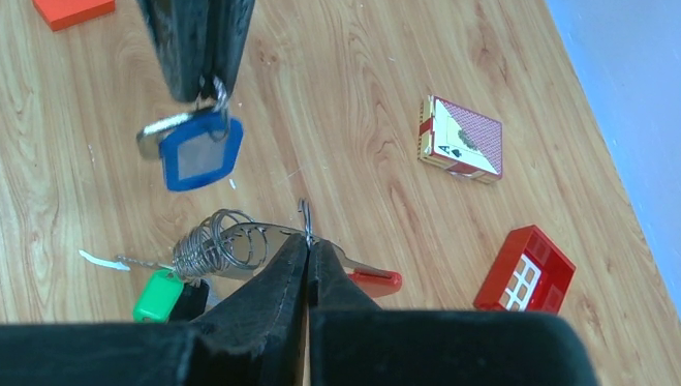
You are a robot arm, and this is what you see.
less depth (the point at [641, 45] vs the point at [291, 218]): The point at [291, 218].
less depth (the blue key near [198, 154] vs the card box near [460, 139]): The blue key.
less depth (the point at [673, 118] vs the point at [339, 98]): The point at [339, 98].
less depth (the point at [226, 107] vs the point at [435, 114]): The point at [226, 107].
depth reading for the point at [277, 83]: 39.1 centimeters.
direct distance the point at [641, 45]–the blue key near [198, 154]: 60.4 centimeters.
